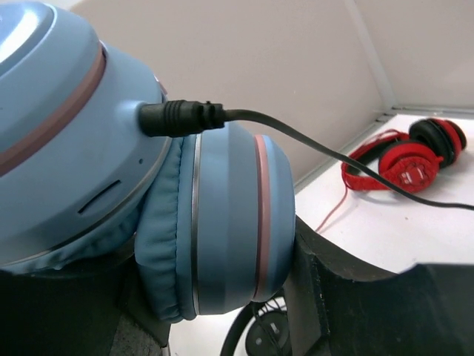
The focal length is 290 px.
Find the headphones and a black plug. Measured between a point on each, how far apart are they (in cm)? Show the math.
Headphones: at (412, 157), depth ≈ 43.8 cm
Black plug: at (178, 118), depth ≈ 8.0 cm
Difference in the image plane ≈ 27.5 cm
Depth difference = 43.8 − 8.0 = 35.8 cm
Distance = √(difference in the image plane² + depth difference²) = √(27.5² + 35.8²) = 45.1 cm
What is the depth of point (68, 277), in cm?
5.9
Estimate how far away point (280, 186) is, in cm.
10.4
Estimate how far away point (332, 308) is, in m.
0.06
